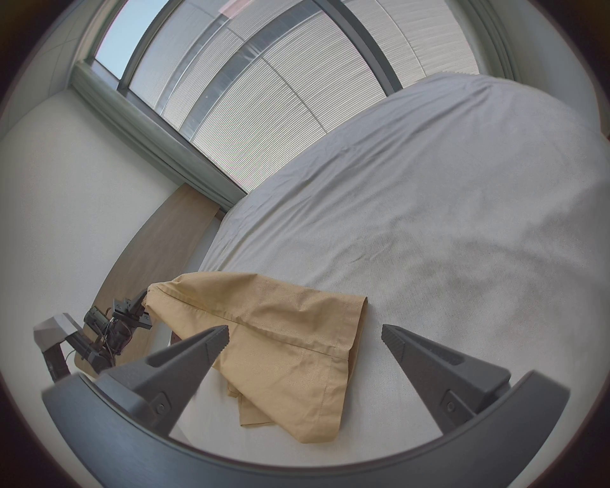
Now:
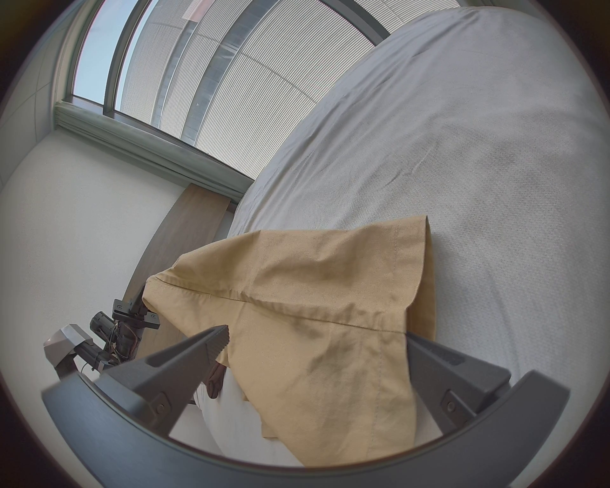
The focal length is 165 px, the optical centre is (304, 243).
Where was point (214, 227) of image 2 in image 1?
[200, 231]
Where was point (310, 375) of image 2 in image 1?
[286, 375]
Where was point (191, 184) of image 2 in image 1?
[185, 184]
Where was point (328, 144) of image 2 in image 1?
[320, 199]
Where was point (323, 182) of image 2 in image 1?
[310, 236]
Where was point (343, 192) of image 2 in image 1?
[323, 253]
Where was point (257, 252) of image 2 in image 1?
[257, 293]
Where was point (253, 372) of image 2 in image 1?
[249, 372]
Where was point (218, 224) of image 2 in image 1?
[204, 229]
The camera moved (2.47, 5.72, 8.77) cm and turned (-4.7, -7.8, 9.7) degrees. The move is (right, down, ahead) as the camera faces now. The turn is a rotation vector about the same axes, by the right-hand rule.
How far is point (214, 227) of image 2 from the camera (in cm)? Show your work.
Match in image 1: (200, 231)
Lens distortion: too large to triangulate
Depth ~ 115.6 cm
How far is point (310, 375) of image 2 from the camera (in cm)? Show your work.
Match in image 1: (286, 375)
Lens distortion: too large to triangulate
Depth ~ 9.8 cm
